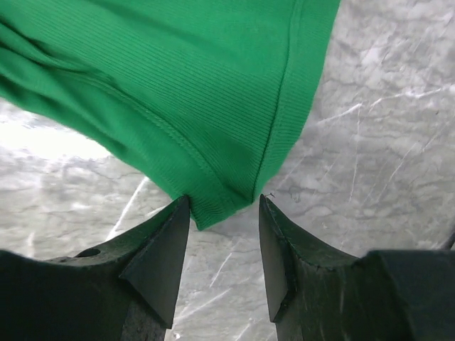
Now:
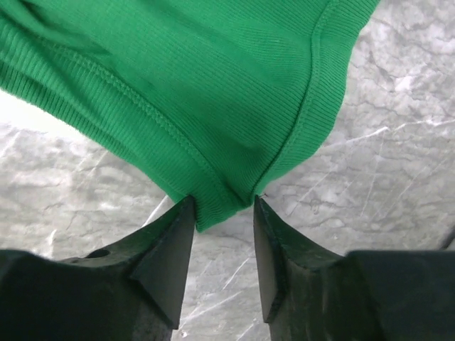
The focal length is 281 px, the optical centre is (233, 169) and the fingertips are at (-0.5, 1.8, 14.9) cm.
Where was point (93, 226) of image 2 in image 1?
[69, 227]
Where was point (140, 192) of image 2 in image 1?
[109, 189]
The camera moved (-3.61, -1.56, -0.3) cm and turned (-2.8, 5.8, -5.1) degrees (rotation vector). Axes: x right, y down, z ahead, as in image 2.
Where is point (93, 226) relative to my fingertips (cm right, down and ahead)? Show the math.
Match in image 1: (69, 227)
Lens distortion: small
Without the rotation = (69, 227) rotated by (2.8, -5.8, 5.1) degrees = (26, 199)
Disparity in x = 26 − 93 = -67 px
Pixels from centre = 26 − 233 = -207 px
Depth = (focal length × move right − pixels from centre × move ahead) / disparity = (281 × (-3.61) − (-207) × (-0.3)) / (-67) = (-1014.41 − 62.1) / (-67) = -1076.51 / (-67) = 16.1 cm
Right of the camera = (x − centre x) × depth / focal length = (93 − 233) × 16.1 / 281 = -8.0 cm
Down from the camera = (y − centre y) × depth / focal length = (226 − 169) × 16.1 / 281 = 3.3 cm
From the fingertips = (right, down, depth) − fingertips = (-8.0, 3.3, 16.1) − (-0.5, 1.8, 14.9) = (-7.5, 1.5, 1.2) cm
Between the fingers? no
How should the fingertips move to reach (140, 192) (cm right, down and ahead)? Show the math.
Match in image 1: (109, 189)
Lens distortion: small
Without the rotation = (109, 189) rotated by (2.8, -5.8, 5.1) degrees = (73, 163)
Disparity in x = 73 − 140 = -67 px
Pixels from centre = 73 − 233 = -160 px
Depth = (focal length × move right − pixels from centre × move ahead) / disparity = (281 × (-3.61) − (-160) × (-0.3)) / (-67) = (-1014.41 − 48) / (-67) = -1062.41 / (-67) = 15.9 cm
Right of the camera = (x − centre x) × depth / focal length = (140 − 233) × 15.9 / 281 = -5.3 cm
Down from the camera = (y − centre y) × depth / focal length = (192 − 169) × 15.9 / 281 = 1.3 cm
From the fingertips = (right, down, depth) − fingertips = (-5.3, 1.3, 15.9) − (-0.5, 1.8, 14.9) = (-4.8, -0.5, 1.0) cm
Between the fingers? maybe
